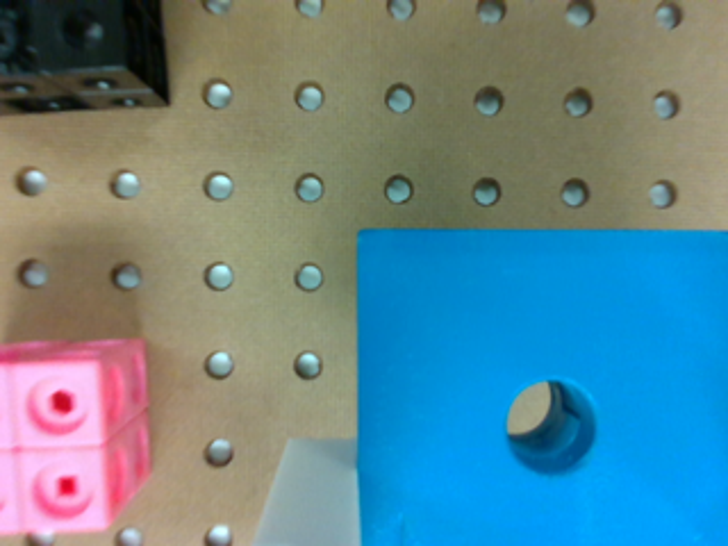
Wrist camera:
Q: Depth to pixel (344, 176), please. In centimeters, please.
A: about 19 cm
Q: How much greater is the camera distance to pixel (494, 35) than to pixel (55, 526)? In centimeters, please.
A: about 3 cm
Q: Please report the distance between the lens and pixel (89, 208). In centimeters, please.
A: about 19 cm
Q: Checking: how far is pixel (19, 335) from my camera right now? In centimeters, please.
A: about 19 cm
Q: From pixel (89, 208), how far is pixel (494, 35)? In centimeters, please.
A: about 12 cm
Q: Report the depth value at pixel (212, 110). In centimeters, please.
A: about 19 cm
Q: Depth estimate for pixel (613, 146), please. In centimeters, please.
A: about 19 cm
Q: Checking: how far is pixel (19, 335) from pixel (55, 526)? In centimeters, please.
A: about 6 cm
